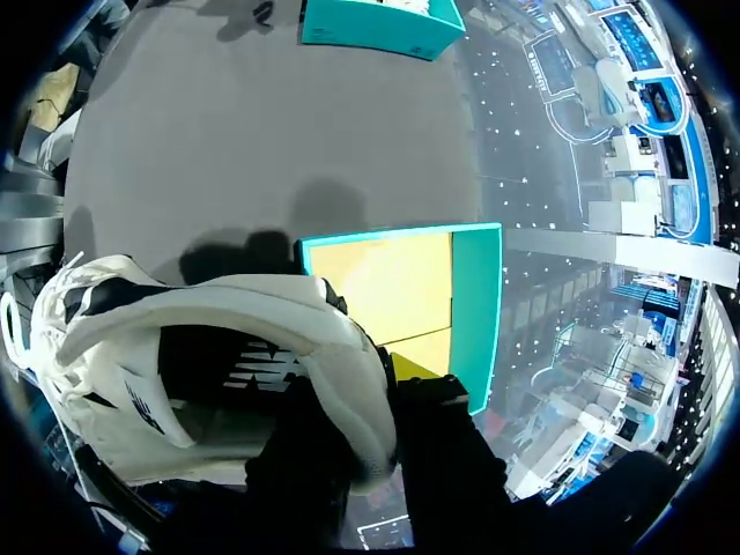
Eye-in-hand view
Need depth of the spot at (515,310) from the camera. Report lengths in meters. It's roughly 0.591 meters from the lens.
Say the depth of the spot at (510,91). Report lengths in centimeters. It's 49.9 centimeters away.
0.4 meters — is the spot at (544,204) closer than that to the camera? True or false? false
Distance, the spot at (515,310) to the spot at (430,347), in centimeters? Around 28.7 centimeters, point to point.
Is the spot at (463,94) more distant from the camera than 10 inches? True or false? true
